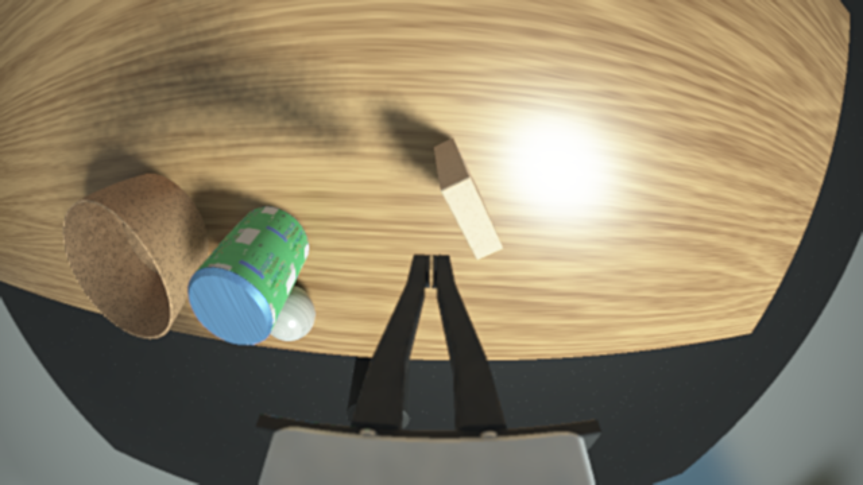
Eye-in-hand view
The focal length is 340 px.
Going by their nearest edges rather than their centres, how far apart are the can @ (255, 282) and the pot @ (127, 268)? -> approximately 3.3 centimeters
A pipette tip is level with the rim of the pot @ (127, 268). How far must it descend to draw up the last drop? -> approximately 8.7 centimeters
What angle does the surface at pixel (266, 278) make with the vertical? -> approximately 0°
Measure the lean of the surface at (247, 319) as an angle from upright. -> approximately 90°
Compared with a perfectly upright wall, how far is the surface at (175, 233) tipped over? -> approximately 7°
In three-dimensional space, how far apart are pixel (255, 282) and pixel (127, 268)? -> approximately 24.9 centimeters
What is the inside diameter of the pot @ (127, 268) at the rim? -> approximately 15.1 centimeters
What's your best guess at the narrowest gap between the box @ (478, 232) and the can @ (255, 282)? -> approximately 14.0 centimeters
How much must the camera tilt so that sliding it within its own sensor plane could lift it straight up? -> approximately 60°
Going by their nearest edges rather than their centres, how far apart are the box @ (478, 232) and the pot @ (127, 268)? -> approximately 23.2 centimeters
